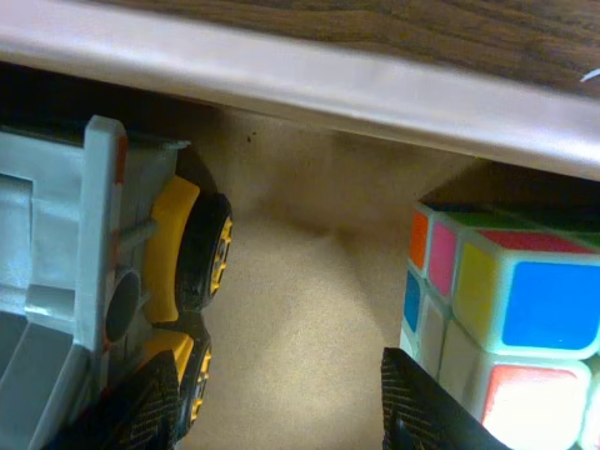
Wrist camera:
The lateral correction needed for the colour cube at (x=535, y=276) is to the right.
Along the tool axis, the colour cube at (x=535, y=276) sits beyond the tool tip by 0.005 m.
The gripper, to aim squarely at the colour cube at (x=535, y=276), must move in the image up.
